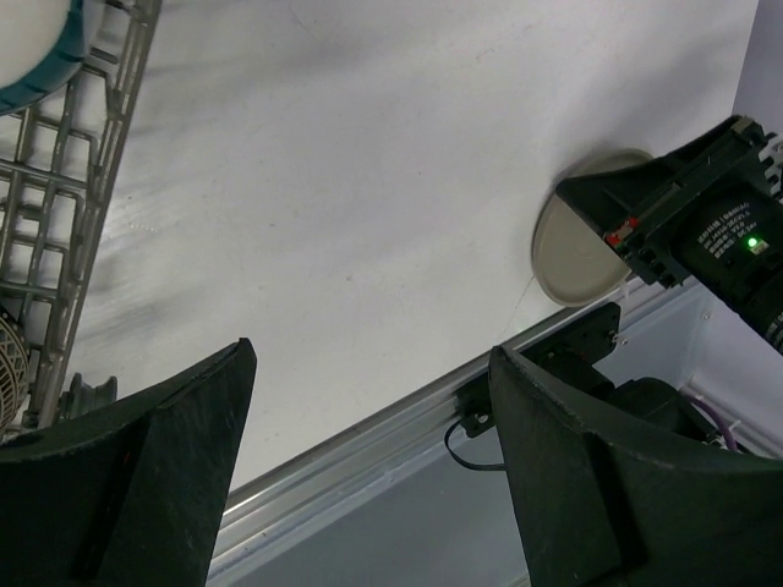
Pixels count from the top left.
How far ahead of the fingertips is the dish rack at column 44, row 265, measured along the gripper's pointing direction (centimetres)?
Something like 7.8 centimetres.

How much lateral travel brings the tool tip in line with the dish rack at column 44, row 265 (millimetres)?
167 millimetres left.

